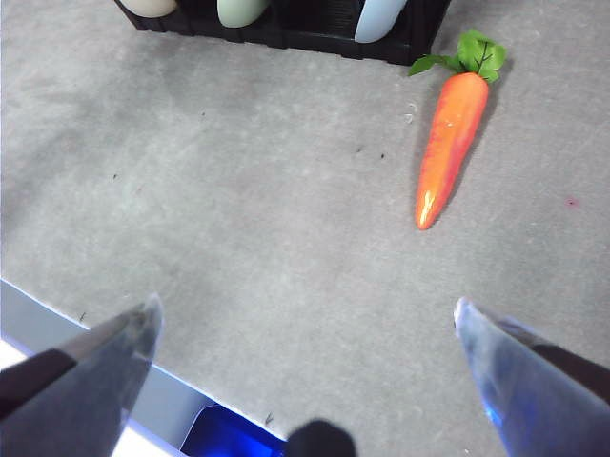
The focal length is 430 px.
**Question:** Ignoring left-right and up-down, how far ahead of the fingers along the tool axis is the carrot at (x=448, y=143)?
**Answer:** 0.241 meters in the pointing direction.

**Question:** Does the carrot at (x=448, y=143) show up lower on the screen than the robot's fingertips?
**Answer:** No.

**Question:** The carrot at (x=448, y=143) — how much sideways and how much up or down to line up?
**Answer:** Adjust 0.113 meters right and 0.008 meters up.

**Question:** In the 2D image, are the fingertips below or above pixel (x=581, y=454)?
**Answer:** The fingertips appear above pixel (x=581, y=454) in the 2D image.

